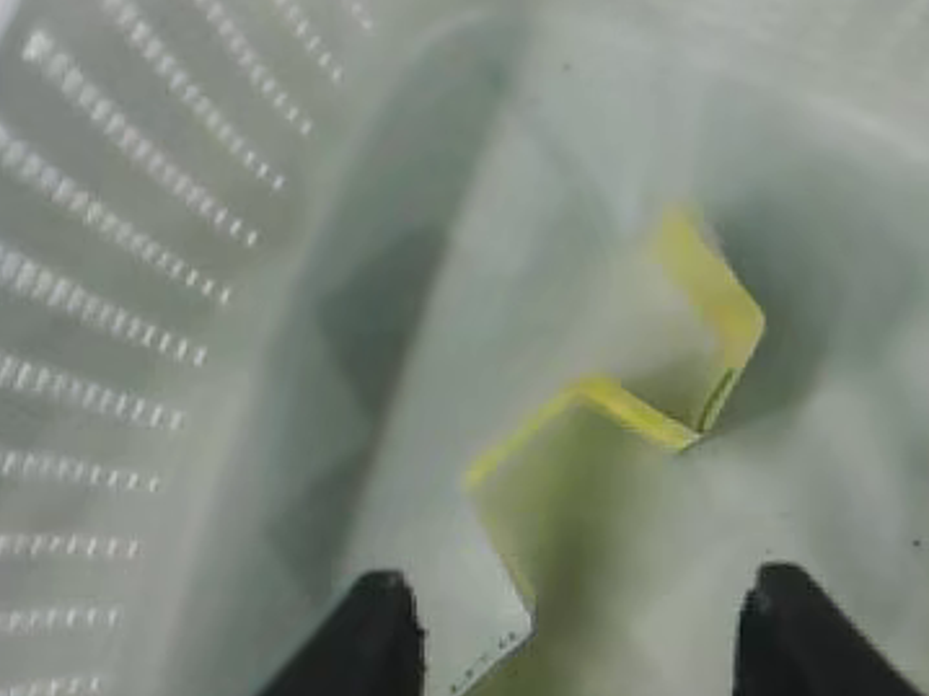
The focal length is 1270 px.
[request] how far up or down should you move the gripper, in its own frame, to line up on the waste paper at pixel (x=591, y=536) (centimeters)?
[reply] Move 4.6 cm down.
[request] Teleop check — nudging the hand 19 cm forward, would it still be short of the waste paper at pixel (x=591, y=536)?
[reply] no
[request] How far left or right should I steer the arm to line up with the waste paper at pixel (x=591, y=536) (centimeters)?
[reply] Best guess: 0.5 cm to the right.
